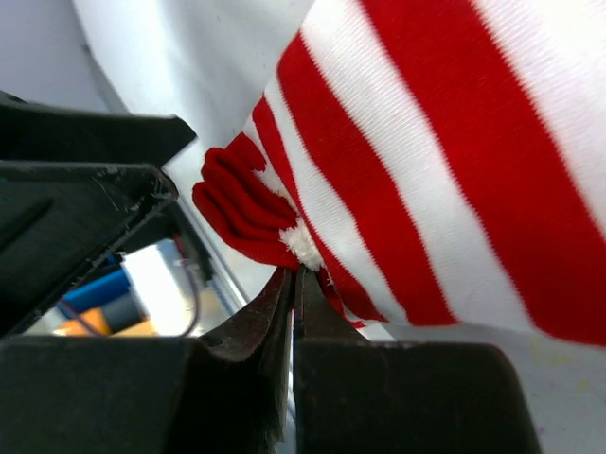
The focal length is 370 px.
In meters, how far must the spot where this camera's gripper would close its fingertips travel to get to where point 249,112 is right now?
0.067

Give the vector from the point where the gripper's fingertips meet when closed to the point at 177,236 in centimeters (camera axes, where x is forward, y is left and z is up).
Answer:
(26.5, 14.3, 0.5)

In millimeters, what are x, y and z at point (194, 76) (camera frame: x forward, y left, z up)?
(189, 59, 76)

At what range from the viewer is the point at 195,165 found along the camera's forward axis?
0.853ft

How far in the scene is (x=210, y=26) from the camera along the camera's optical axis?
0.148 meters

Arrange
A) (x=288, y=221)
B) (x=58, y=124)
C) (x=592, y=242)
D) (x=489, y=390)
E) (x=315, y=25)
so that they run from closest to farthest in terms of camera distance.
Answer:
(x=489, y=390)
(x=592, y=242)
(x=315, y=25)
(x=288, y=221)
(x=58, y=124)

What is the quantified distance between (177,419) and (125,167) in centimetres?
10.2

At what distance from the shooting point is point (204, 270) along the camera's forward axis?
1.256 ft

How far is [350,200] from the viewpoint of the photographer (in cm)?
9.8

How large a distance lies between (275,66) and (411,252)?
2.93 inches

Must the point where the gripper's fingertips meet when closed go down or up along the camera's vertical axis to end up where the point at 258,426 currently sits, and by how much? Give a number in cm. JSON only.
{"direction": "down", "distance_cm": 1.7}

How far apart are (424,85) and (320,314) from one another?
0.184 feet

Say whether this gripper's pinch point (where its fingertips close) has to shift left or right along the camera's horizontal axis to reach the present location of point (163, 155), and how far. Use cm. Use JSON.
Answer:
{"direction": "left", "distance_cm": 6.7}

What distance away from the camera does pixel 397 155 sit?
3.21 inches

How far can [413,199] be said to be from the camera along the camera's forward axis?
0.084 m

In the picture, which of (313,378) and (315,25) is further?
(315,25)

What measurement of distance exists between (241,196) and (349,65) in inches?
2.79

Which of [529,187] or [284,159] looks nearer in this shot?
[529,187]

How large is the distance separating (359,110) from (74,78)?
2.021 feet

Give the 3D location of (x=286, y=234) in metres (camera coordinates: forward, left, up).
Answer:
(0.131, 0.009, -0.003)

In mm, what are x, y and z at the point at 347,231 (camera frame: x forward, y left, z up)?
(102, -10, -2)

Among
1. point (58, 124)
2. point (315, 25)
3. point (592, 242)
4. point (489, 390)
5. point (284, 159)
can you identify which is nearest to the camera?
point (489, 390)

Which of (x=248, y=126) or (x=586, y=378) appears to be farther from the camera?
(x=248, y=126)

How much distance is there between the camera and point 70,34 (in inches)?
19.78

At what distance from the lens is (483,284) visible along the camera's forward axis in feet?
0.266

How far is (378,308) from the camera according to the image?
109mm

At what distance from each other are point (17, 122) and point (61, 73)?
46.6 centimetres
